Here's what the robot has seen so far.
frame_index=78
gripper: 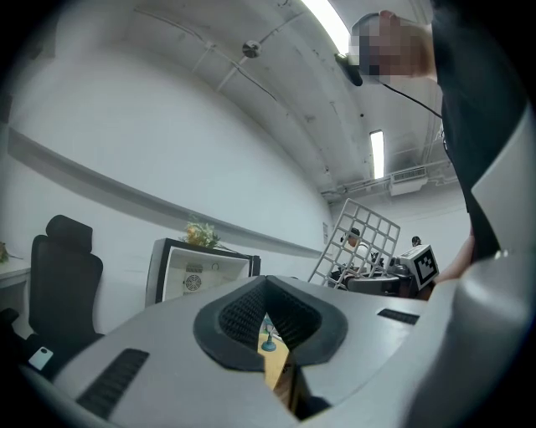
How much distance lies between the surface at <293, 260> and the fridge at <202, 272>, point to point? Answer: 165 centimetres
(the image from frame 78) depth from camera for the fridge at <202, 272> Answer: 62 centimetres
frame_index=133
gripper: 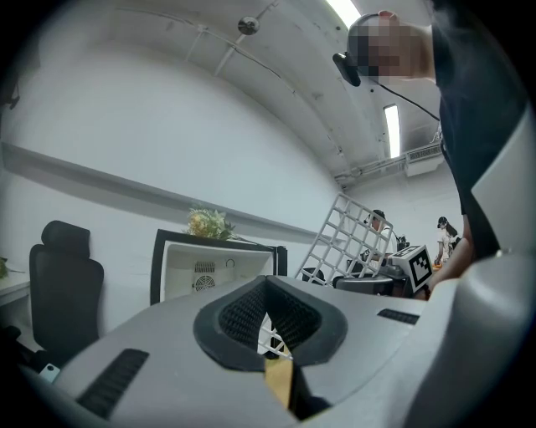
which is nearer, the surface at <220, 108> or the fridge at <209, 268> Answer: The fridge at <209, 268>
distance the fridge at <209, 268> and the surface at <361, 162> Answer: 367 centimetres
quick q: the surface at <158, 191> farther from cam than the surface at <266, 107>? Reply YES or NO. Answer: NO
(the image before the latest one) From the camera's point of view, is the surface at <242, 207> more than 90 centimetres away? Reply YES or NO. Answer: YES
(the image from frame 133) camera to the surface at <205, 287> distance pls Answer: 47 centimetres
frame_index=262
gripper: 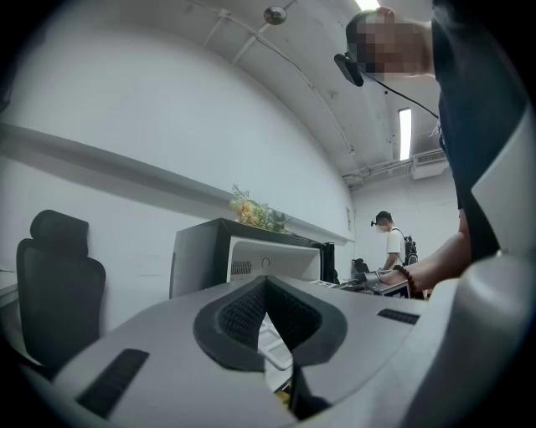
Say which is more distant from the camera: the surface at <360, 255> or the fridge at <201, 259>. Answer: The surface at <360, 255>
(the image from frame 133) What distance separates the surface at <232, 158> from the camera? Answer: 105 centimetres
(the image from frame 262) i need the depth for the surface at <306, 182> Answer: 151 centimetres
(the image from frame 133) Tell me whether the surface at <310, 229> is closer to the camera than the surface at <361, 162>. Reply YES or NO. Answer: YES
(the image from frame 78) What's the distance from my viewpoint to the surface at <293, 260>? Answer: 199 centimetres
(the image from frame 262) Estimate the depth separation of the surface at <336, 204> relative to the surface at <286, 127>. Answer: 76 centimetres
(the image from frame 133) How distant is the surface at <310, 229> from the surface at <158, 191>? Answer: 171 centimetres
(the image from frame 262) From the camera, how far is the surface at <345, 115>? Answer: 166 centimetres
